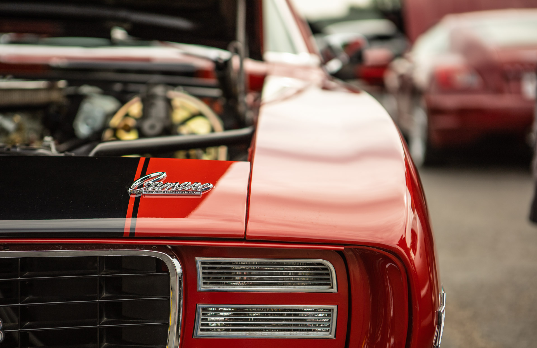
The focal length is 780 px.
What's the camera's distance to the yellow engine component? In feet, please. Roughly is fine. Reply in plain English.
Approximately 6 feet.
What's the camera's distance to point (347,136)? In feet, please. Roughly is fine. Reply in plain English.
Approximately 5 feet.
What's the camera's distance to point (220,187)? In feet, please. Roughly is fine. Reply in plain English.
Approximately 4 feet.
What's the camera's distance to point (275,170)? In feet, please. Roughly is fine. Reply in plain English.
Approximately 4 feet.
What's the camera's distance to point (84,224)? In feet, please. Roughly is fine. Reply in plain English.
Approximately 4 feet.
